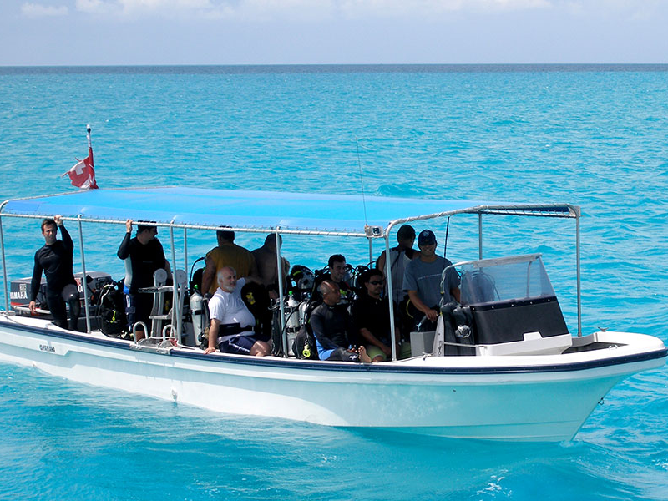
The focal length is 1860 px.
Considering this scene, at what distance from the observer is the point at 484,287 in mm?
17388

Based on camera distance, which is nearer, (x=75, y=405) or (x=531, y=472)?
(x=531, y=472)

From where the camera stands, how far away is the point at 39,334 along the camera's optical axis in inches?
884

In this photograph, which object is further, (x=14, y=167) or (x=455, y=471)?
(x=14, y=167)

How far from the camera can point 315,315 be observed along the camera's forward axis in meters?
17.8

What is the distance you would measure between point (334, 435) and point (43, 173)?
57.9 m

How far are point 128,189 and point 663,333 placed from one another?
8845 mm

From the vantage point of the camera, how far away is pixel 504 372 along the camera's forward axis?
53.1ft

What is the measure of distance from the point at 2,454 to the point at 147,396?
211 cm

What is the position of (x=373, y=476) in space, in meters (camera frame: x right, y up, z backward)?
(0.37, -2.10, -17.28)

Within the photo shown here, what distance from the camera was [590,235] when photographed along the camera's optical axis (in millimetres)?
45111

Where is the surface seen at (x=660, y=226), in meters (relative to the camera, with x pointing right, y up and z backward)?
(8.21, 0.60, -46.67)

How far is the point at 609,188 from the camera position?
60.7 m

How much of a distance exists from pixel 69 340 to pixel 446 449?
5.86 meters

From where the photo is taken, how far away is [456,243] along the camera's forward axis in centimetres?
4221

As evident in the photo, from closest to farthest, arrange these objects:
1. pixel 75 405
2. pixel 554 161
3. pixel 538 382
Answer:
1. pixel 538 382
2. pixel 75 405
3. pixel 554 161

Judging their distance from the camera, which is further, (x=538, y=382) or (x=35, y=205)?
(x=35, y=205)

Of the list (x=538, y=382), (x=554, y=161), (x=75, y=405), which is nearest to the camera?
(x=538, y=382)

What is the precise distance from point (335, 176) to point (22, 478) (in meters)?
53.6

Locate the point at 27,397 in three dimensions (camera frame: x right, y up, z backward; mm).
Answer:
(-3676, -1765, -22290)

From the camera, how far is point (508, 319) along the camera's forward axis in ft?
56.2

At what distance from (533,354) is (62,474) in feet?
15.6

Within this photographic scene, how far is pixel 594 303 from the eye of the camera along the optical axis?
32.3 meters
